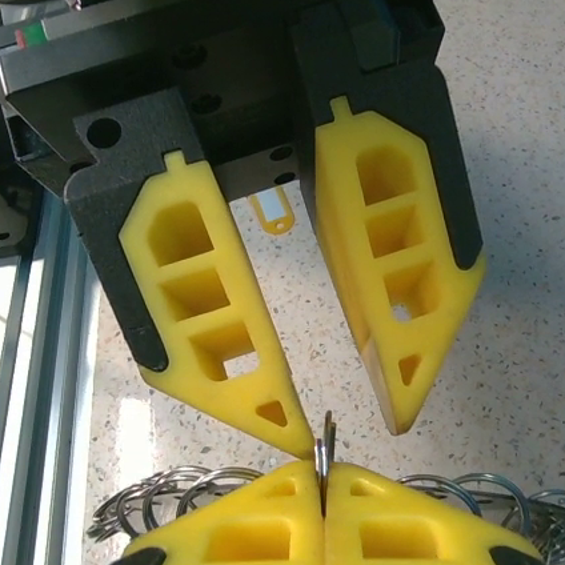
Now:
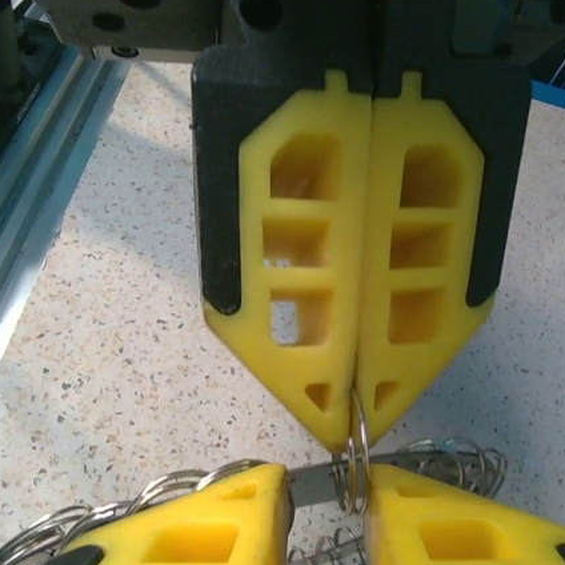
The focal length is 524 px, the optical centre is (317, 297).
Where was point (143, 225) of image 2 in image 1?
hidden
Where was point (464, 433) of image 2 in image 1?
[502, 297]
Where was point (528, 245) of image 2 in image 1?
[539, 90]
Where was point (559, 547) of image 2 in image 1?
on the gripper
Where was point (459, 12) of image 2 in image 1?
moved
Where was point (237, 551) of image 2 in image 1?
on the gripper
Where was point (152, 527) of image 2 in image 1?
on the gripper
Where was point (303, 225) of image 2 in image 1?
moved
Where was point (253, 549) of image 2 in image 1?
on the gripper
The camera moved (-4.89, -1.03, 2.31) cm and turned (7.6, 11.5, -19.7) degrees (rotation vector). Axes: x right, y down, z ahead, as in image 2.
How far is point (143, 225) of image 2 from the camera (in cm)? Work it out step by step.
Match in image 1: hidden, so can't triangulate
Depth ≈ 31.9 cm
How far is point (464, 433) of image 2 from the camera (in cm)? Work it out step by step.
Match in image 1: (502, 297)
Lens distortion: small
Corrected for the turn = (502, 297) rotated by (-7.6, -11.5, 19.7) degrees = (372, 407)
Parallax in x = 372 − 464 = -92 px
Pixels from centre = 372 − 317 = 55 px
Depth = (focal length × move right − pixels from centre × move ahead) / parallax = (524 × (-4.89) − 55 × 2.31) / (-92) = (-2562.36 − 127.05) / (-92) = -2689.41 / (-92) = 29.2 cm
